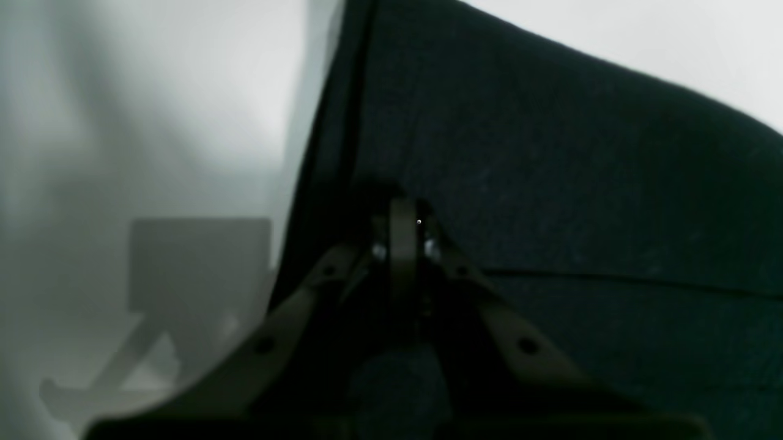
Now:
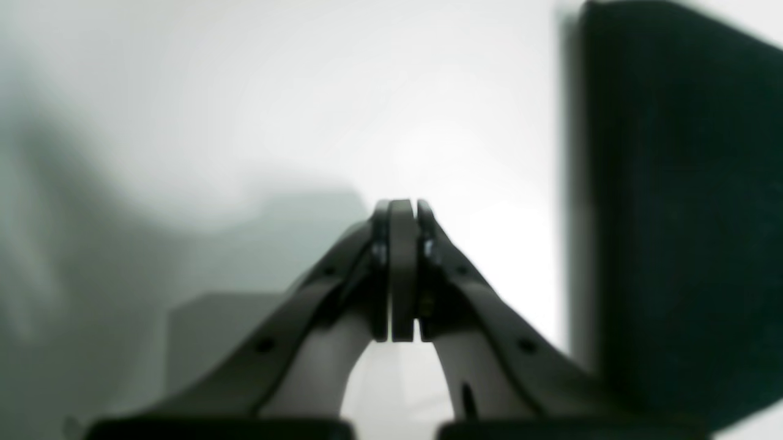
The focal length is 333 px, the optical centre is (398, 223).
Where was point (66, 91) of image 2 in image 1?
[173, 59]
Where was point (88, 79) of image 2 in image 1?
[202, 50]
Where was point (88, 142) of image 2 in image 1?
[189, 128]
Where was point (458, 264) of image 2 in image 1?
on the gripper
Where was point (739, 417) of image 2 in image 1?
out of view
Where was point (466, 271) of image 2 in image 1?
on the gripper
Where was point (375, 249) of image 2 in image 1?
on the gripper
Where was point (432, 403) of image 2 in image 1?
out of view
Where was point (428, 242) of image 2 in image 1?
on the gripper
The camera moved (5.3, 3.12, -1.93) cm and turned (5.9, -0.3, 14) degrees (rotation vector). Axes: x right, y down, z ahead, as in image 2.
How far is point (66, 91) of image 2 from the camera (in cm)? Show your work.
Match in image 1: (173, 59)
Lens distortion: small
With the camera's turn undone = (173, 59) rotated by (-5.9, 0.3, -14) degrees = (156, 156)
Parallax in x = 156 - 66 = 90 px
Pixels from centre = 156 - 398 = -242 px
Depth = (focal length * move right - pixels from centre * move ahead) / parallax = (333 * 5.3 - (-242) * (-1.93)) / 90 = (1764.9 - 467.06) / 90 = 1297.84 / 90 = 14.4 cm
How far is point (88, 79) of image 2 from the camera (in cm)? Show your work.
Match in image 1: (202, 50)
Lens distortion: small
With the camera's turn undone = (202, 50) rotated by (-5.9, 0.3, -14) degrees = (181, 141)
Parallax in x = 181 - 88 = 93 px
Pixels from centre = 181 - 398 = -217 px
Depth = (focal length * move right - pixels from centre * move ahead) / parallax = (333 * 5.3 - (-217) * (-1.93)) / 93 = (1764.9 - 418.81) / 93 = 1346.09 / 93 = 14.5 cm
